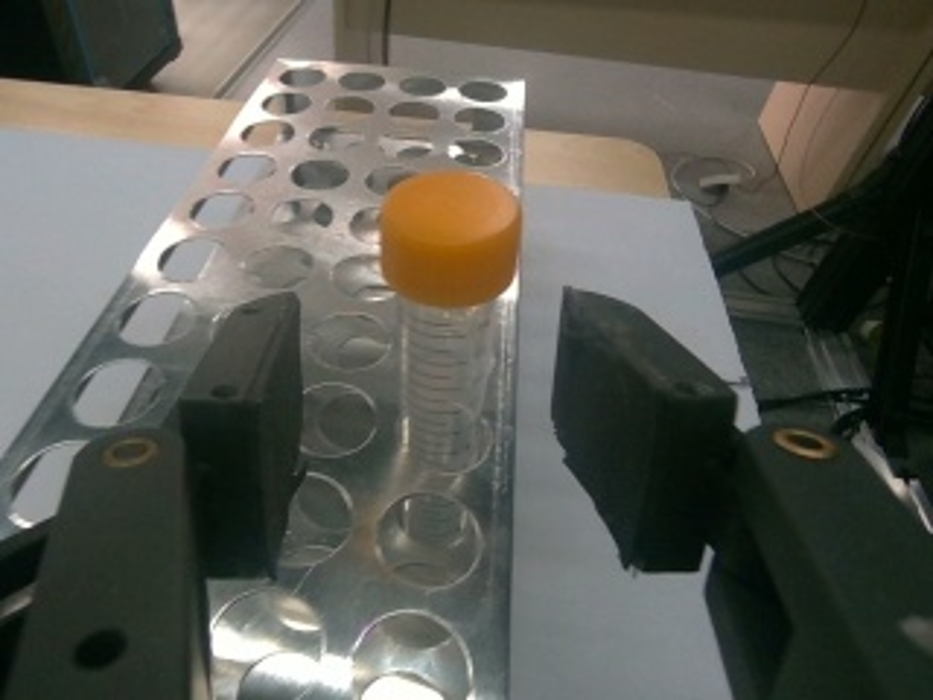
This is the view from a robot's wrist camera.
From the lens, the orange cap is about 91 millimeters away.
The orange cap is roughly 20 millimeters across.
